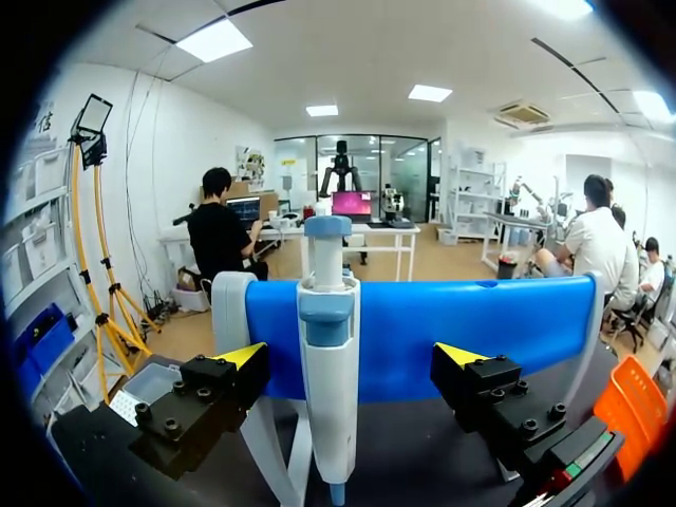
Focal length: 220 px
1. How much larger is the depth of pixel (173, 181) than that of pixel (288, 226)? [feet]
roughly 1.2 ft
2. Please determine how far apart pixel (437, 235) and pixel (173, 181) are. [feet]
roughly 15.0 ft
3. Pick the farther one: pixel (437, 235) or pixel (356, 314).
pixel (437, 235)
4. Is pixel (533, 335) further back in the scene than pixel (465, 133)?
no
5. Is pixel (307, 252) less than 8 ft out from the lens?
yes
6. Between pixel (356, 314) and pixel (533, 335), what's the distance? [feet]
roughly 0.4 ft
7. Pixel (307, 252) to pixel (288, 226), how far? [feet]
roughly 0.8 ft
